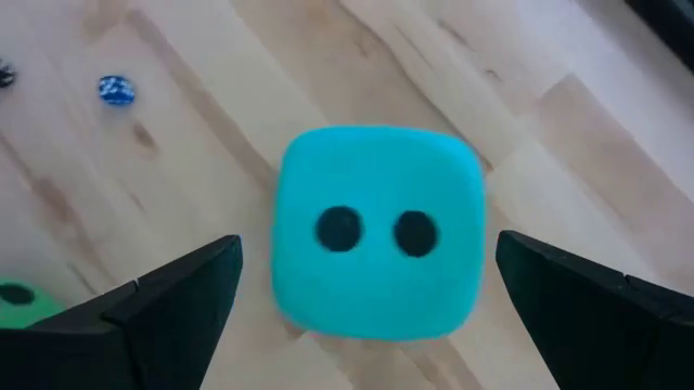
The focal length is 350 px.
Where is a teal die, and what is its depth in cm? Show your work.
Location: (380, 228)
Edge pixels: (374, 338), (382, 126)
Span in pixels = √((382 − 374)² + (338 − 126)²) = 212 px
True span ≈ 7.9 cm
Depth = focal length × true span / span in pixels = 350 × 7.9 / 212 = 13.0 cm
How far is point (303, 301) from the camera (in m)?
0.130
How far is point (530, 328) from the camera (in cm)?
9.2
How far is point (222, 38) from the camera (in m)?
0.218
